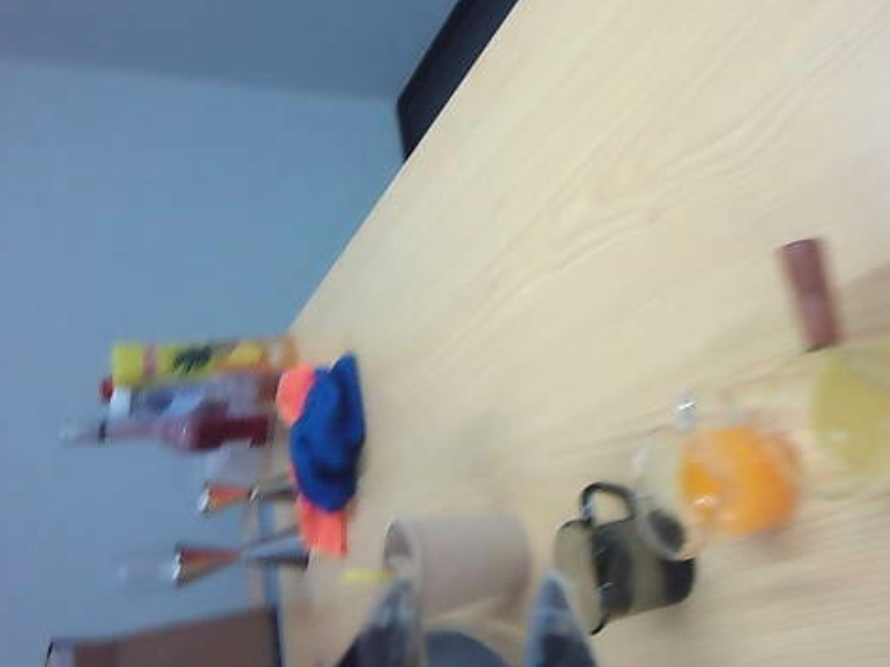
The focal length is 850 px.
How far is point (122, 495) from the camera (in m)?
2.026
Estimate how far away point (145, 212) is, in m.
2.351
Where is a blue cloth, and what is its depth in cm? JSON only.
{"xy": [328, 428], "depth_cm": 94.9}
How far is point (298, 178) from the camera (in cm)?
266.9
